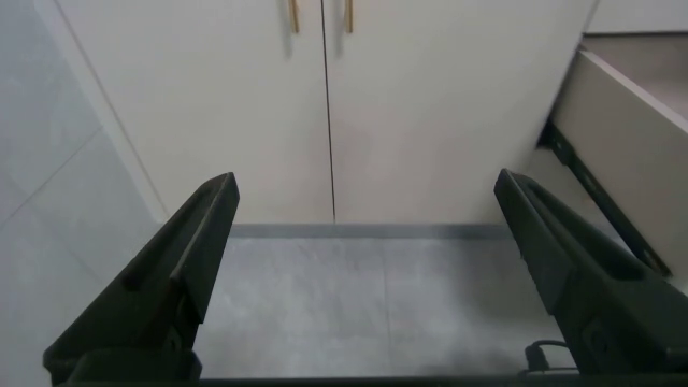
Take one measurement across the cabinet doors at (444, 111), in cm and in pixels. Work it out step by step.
Actual size ≈ 40.6 cm
Opposite edges: (330, 111), (548, 111)
Size in the image = 548 - 330 = 218 px
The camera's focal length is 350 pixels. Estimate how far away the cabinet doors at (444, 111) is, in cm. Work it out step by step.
Distance = focal length × actual size / size in the image = 350 × 40.6 / 218 = 65.2 cm
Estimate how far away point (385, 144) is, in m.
0.706
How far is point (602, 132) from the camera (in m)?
0.534
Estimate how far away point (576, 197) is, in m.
0.792
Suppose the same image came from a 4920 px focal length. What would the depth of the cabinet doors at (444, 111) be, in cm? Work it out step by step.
Distance = focal length × actual size / size in the image = 4920 × 40.6 / 218 = 916.3 cm
